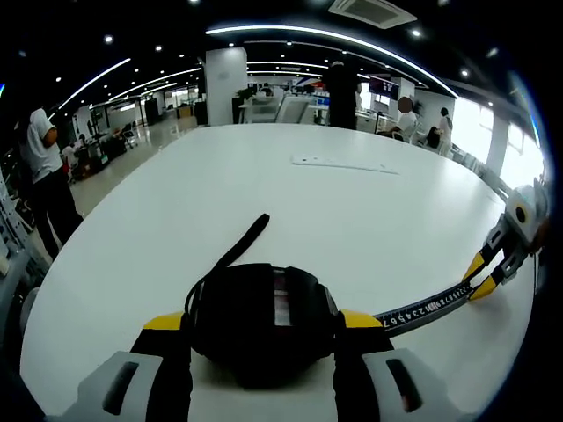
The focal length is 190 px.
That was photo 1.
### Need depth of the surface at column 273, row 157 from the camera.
About 43.4 cm

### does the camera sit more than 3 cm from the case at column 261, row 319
Yes

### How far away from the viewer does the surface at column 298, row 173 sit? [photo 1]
About 36.6 cm

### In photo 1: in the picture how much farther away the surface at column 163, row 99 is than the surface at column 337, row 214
About 413.4 cm

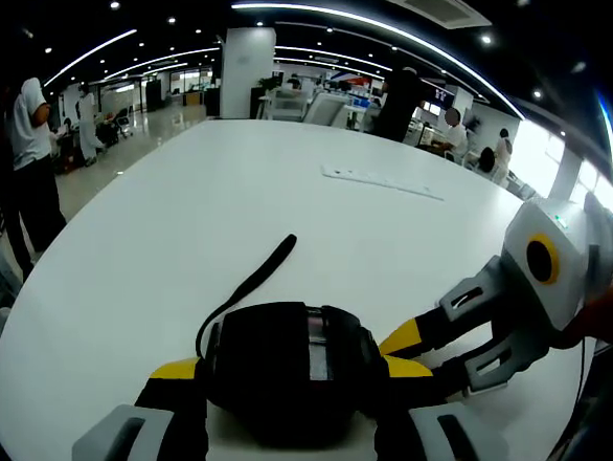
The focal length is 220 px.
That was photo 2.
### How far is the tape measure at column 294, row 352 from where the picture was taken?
About 6.9 cm

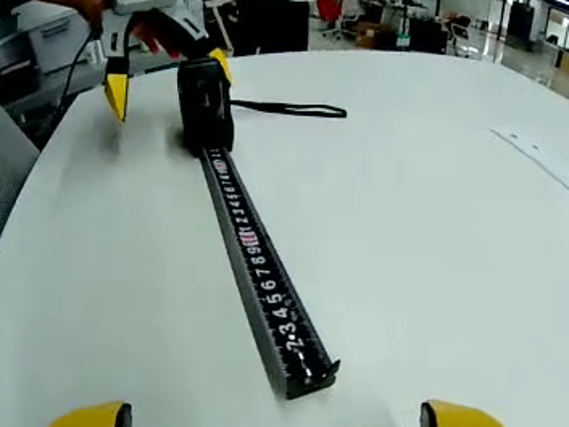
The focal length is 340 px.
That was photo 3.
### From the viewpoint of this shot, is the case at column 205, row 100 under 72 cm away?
Yes

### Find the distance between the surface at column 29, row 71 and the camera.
About 91.5 cm

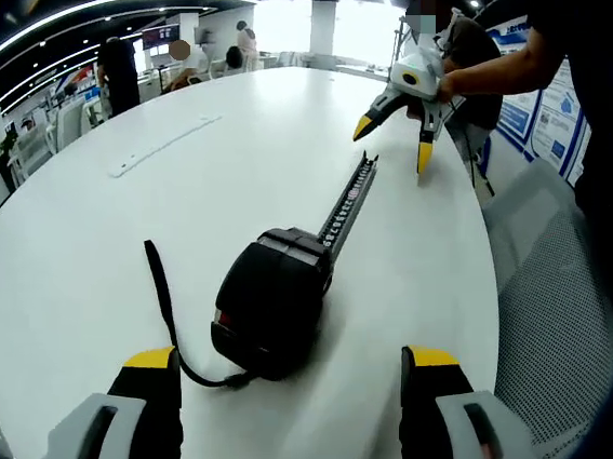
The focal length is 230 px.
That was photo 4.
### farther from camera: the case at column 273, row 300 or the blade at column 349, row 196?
The blade

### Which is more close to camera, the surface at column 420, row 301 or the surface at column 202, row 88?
The surface at column 420, row 301

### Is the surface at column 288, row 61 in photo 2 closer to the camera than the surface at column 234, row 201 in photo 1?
No

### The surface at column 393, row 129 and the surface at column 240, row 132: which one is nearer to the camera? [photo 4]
The surface at column 240, row 132

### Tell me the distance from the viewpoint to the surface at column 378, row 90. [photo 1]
About 286.8 cm

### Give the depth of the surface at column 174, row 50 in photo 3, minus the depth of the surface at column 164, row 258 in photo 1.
16.5 cm

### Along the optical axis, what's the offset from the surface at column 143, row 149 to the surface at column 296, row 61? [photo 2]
About 201.1 cm

